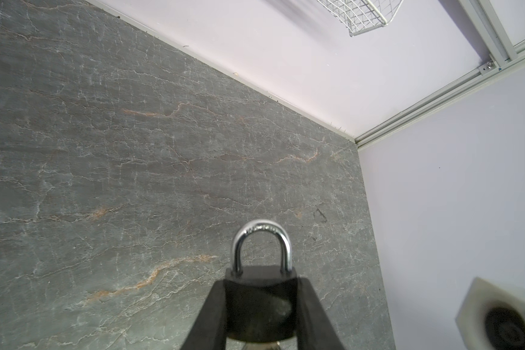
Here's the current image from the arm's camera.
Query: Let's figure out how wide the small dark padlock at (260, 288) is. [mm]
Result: 31 millimeters
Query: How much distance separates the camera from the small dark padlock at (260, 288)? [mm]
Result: 83 millimeters
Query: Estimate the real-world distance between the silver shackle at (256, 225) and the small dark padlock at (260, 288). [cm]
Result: 2.3 centimeters
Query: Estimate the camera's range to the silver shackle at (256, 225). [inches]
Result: 3.4 inches
